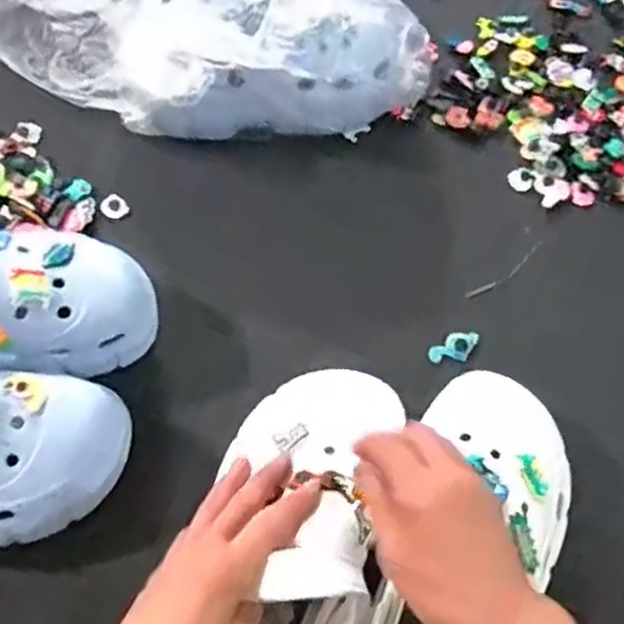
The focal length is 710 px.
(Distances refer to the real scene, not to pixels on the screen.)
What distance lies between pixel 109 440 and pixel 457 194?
38.2 centimetres

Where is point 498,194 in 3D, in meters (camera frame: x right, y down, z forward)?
(0.179, -0.113, 0.671)

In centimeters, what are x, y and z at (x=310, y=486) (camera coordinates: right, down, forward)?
(-0.1, 10.8, 44.3)

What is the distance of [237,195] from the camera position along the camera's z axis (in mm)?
778

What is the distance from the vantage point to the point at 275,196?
2.492ft

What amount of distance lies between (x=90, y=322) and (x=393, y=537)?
280 millimetres

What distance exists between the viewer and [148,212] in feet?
2.58

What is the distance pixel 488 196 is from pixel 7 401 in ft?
1.47

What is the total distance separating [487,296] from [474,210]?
0.298 ft

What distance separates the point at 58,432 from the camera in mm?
500

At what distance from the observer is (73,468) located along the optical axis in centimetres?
50.3

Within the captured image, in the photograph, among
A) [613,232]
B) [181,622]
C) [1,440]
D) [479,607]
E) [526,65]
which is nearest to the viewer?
[479,607]

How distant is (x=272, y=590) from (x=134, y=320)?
24.1 cm

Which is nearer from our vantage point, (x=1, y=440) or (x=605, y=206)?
(x=1, y=440)

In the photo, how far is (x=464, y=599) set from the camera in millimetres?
341

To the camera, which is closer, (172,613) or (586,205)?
(172,613)

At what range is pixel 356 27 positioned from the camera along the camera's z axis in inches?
24.49

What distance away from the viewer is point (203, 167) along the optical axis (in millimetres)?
784

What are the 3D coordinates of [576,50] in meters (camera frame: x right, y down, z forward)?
(0.287, -0.285, 0.750)

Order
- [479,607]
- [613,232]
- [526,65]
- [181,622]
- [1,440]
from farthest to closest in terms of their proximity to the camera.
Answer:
[526,65] → [613,232] → [1,440] → [181,622] → [479,607]

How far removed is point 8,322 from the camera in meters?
0.51

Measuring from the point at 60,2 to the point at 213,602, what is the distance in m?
0.64
